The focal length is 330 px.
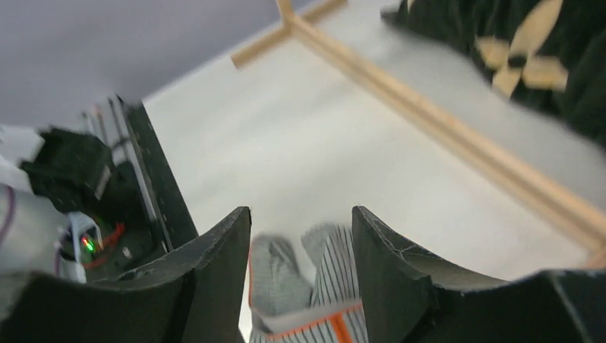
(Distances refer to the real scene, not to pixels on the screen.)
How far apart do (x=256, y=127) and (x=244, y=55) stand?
184 mm

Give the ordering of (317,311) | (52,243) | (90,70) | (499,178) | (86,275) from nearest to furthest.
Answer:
(317,311) → (499,178) → (86,275) → (52,243) → (90,70)

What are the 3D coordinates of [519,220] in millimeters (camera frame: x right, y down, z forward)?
(235, 53, 354)

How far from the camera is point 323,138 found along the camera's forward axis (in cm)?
48.6

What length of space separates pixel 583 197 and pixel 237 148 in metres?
0.444

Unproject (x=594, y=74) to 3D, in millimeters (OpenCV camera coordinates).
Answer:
(298, -99, 334)

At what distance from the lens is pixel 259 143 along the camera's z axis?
1.677ft

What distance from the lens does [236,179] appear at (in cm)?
48.3

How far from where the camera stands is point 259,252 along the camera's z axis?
0.378 meters

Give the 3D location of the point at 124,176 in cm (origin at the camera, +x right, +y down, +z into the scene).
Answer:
(-29.1, 0.8, 53.2)

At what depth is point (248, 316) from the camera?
364 millimetres

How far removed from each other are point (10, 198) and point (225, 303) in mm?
694

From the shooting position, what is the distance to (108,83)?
0.667m

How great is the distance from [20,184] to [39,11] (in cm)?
34.9

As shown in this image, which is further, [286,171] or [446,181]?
[286,171]

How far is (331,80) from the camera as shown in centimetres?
55.4

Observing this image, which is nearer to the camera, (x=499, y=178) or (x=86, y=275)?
(x=499, y=178)

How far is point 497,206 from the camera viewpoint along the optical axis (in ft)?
1.206

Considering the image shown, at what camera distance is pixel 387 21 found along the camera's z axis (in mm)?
583

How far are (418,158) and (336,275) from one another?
20.0 cm

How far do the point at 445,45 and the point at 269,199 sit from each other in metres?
0.379

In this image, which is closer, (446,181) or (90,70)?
(446,181)

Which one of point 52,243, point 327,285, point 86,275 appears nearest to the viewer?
point 327,285
